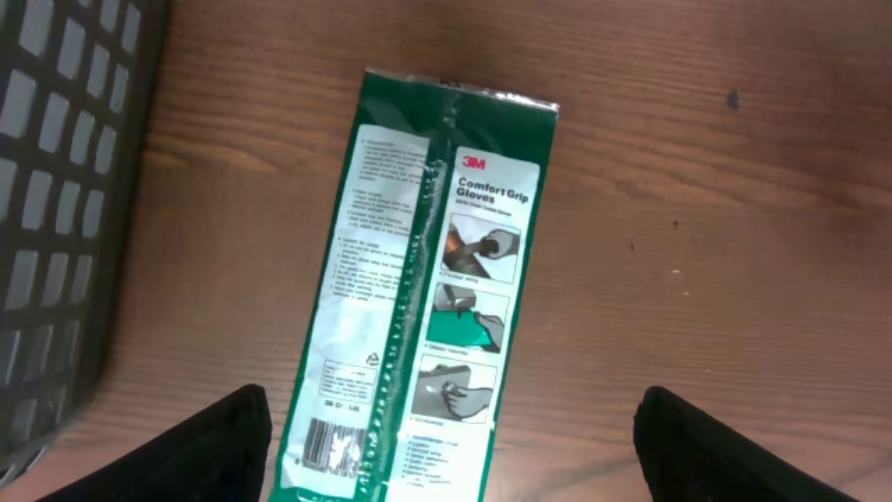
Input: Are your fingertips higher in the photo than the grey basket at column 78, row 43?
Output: No.
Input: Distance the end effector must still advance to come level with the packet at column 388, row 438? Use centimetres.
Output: 14.4cm from the fingertips.
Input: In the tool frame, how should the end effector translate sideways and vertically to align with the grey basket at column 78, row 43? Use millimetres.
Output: Go 179mm left and 67mm up.
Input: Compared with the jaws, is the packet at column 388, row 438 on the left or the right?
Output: Left.
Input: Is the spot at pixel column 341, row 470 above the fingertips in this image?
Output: No.
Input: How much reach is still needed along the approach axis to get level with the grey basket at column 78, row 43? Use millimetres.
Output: The grey basket at column 78, row 43 is 167mm ahead.
